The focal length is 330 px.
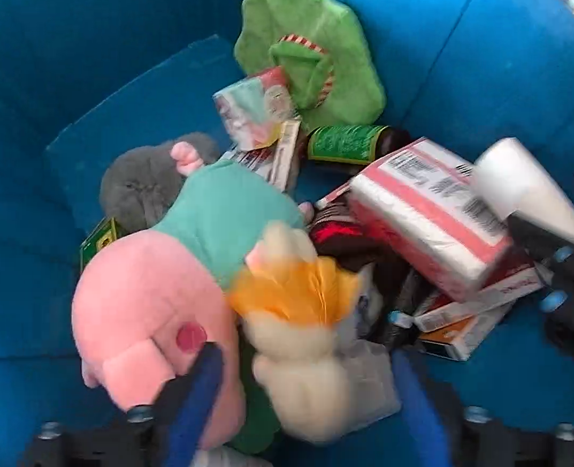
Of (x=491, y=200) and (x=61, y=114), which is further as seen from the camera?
(x=61, y=114)

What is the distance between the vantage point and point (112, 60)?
36.5cm

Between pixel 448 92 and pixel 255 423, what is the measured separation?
289mm

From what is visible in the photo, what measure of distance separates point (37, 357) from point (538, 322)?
1.212 ft

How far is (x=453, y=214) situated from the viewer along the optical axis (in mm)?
199

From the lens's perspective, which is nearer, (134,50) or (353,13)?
(353,13)

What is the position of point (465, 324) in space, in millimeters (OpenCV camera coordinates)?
(134, 67, 216)

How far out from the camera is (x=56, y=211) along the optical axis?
1.071 ft

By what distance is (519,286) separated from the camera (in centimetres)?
18.3

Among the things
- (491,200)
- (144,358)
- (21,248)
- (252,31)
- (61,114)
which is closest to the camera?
(144,358)

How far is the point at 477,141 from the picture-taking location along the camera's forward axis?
8.58 inches

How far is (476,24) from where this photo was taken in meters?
0.16

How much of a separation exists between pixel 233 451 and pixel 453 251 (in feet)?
0.71

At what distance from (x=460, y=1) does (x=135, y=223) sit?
338 mm

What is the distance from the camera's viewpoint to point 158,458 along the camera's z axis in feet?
0.19

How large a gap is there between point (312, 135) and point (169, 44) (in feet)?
0.94

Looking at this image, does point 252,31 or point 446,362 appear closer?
point 446,362

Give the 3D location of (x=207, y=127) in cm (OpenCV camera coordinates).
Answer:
(-10.2, -13.8, 40.4)

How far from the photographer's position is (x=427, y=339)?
23.6cm

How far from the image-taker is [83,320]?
137 millimetres

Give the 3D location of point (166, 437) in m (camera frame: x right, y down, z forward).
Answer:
(-0.030, 0.048, 0.065)

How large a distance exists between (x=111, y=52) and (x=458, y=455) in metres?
0.51

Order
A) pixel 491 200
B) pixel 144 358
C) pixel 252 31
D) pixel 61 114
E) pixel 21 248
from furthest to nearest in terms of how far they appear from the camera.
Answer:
pixel 61 114 → pixel 252 31 → pixel 21 248 → pixel 491 200 → pixel 144 358
